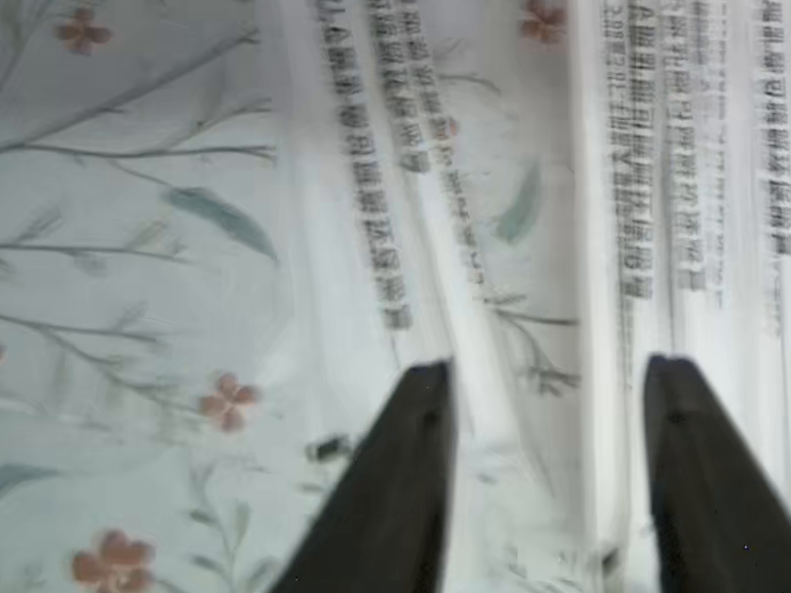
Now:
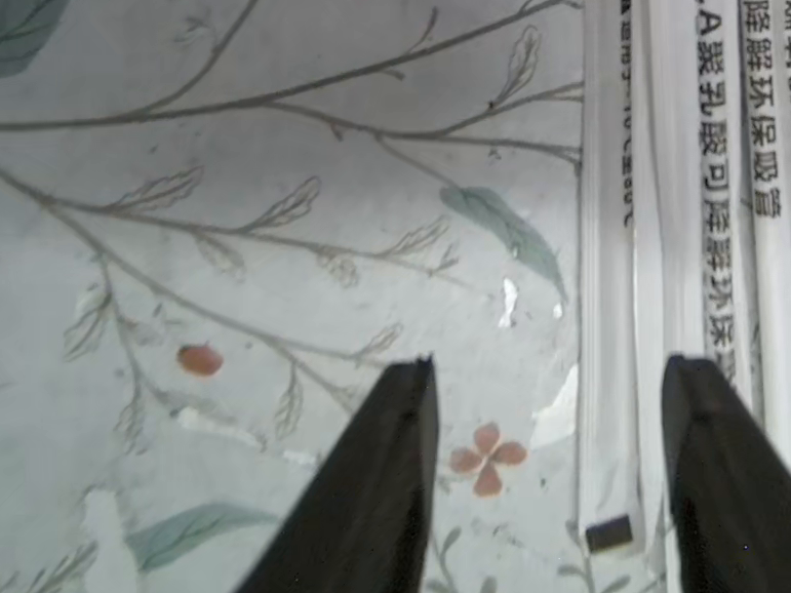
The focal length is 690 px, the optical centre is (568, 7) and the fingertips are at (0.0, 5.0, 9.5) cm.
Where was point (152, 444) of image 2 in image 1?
out of view
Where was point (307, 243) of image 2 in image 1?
[62, 247]
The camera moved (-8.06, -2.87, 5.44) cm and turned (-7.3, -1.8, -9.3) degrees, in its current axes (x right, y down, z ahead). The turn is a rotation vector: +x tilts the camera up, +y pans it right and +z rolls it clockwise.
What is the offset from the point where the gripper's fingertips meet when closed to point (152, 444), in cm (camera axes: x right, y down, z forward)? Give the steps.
Match in image 1: out of view, so can't triangulate
Depth ≈ 13.0 cm
Right of the camera ≈ -7.8 cm
Down from the camera ≈ 7.8 cm
Offset = (right, down, depth) - fingertips = (-7.8, 7.8, 13.0) - (0.0, 5.0, 9.5) = (-7.8, 2.8, 3.5) cm
If I closed now, would that point be between the fingertips? no
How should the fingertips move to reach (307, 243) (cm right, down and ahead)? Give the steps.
Match in image 1: (62, 247)
Lens distortion: small
Without the rotation = (62, 247) rotated by (7.3, 1.8, 9.3) degrees = (84, 71)
Disparity in x = 84 - 307 = -223 px
Pixels from centre = 84 - 568 = -484 px
Depth = (focal length × move right - pixels from centre × move ahead) / disparity = (690 × (-8.06) - (-484) × 5.44) / (-223) = (-5561.4 - (-2632.96)) / (-223) = -2928.44 / (-223) = 13.1 cm
Right of the camera ≈ -4.9 cm
Down from the camera ≈ 4.2 cm
Offset = (right, down, depth) - fingertips = (-4.9, 4.2, 13.1) - (0.0, 5.0, 9.5) = (-4.9, -0.8, 3.6) cm
If I closed now, would that point be between the fingertips? no
